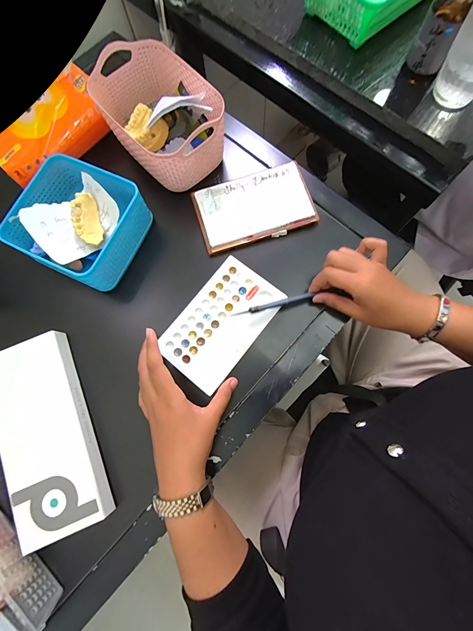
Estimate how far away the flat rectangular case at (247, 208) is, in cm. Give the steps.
Opposite edges: (200, 228), (310, 194)
Physical size ≈ 15.6 cm
Size in the image = sqrt((310 - 200)^2 + (228 - 194)^2) = 115 px
Focal length ≈ 290 px
Depth = focal length * physical size / size in the image = 290 * 15.6 / 115 = 39.3 cm
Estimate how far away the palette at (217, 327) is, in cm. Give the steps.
Opposite edges: (257, 273), (179, 372)
Physical size ≈ 15.6 cm
Size in the image = sqrt((257 - 179)^2 + (372 - 273)^2) = 126 px
Depth = focal length * physical size / size in the image = 290 * 15.6 / 126 = 35.9 cm
